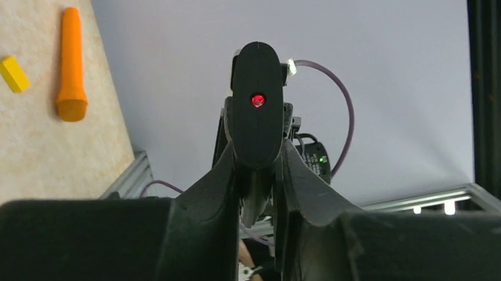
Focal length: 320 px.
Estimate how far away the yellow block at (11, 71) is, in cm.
44.1
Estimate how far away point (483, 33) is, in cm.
247.1
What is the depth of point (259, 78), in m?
0.09
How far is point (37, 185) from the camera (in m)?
0.48
